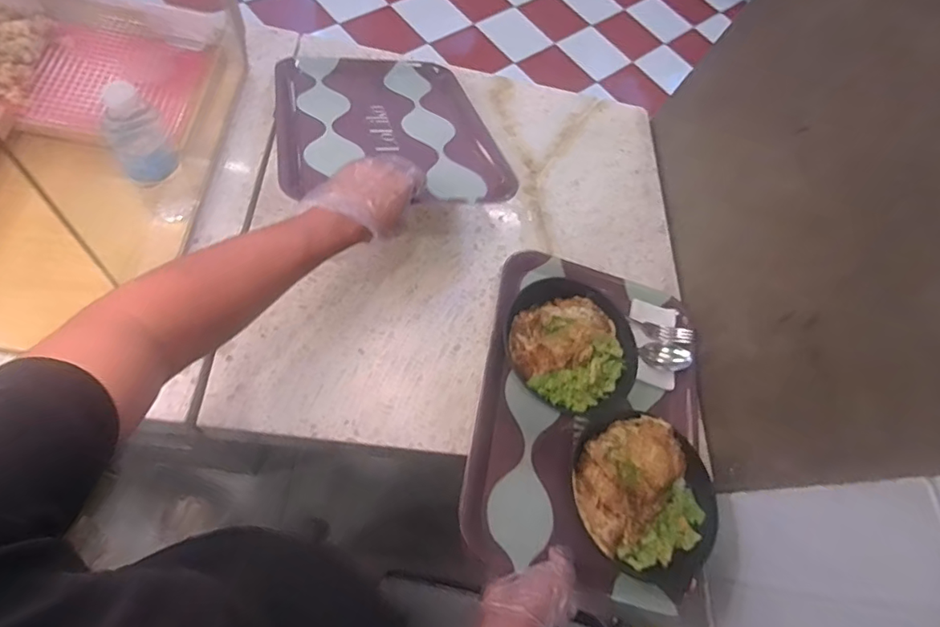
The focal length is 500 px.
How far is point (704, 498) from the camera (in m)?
0.585
